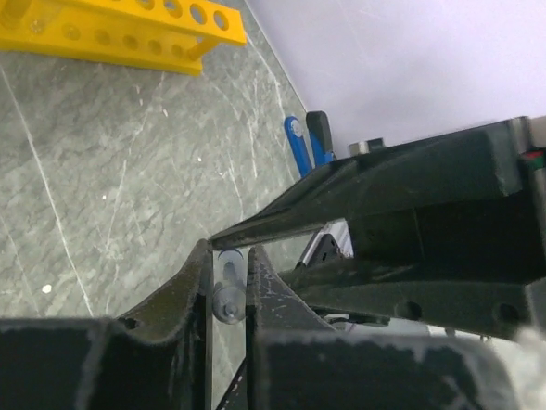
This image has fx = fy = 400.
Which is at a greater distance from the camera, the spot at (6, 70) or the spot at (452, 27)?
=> The spot at (452, 27)
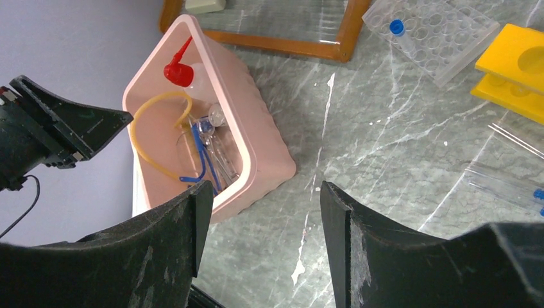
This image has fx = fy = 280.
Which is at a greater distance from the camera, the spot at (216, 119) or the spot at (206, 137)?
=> The spot at (206, 137)
